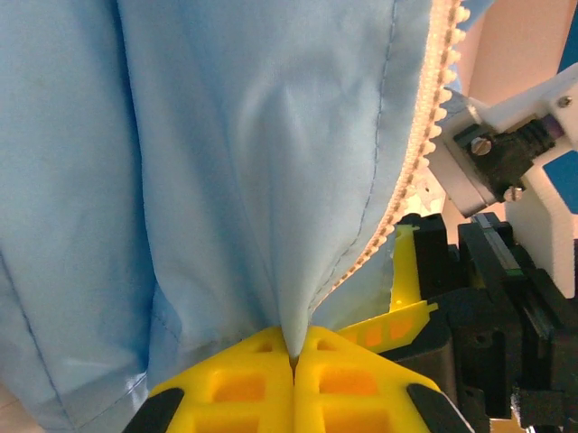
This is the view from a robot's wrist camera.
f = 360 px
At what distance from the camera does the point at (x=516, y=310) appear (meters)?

0.128 meters.

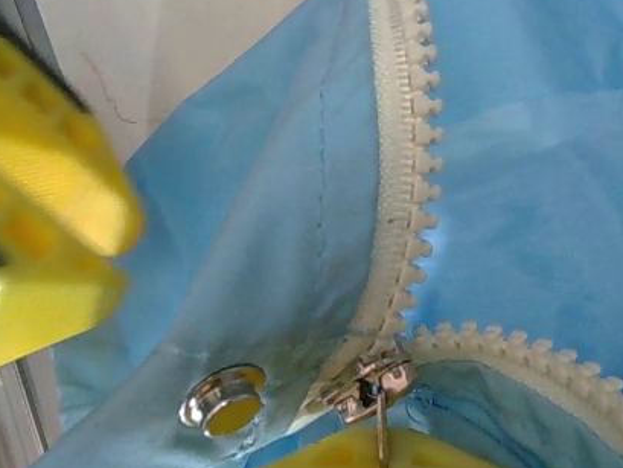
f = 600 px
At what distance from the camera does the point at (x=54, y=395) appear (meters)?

0.277 meters.

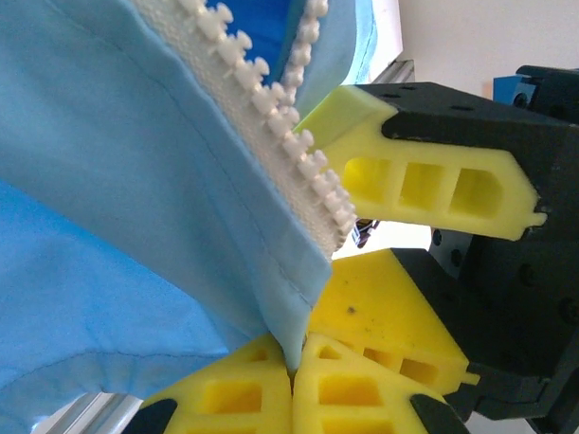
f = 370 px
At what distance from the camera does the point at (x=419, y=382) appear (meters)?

0.107 meters.

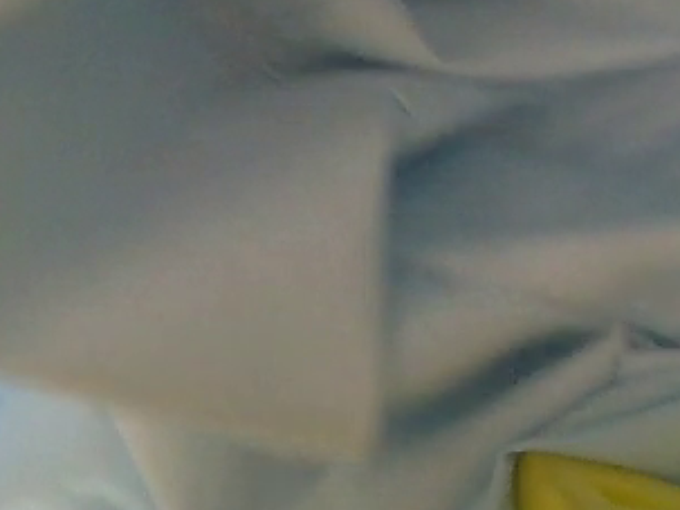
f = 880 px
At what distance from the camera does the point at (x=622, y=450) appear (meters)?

0.094 meters.

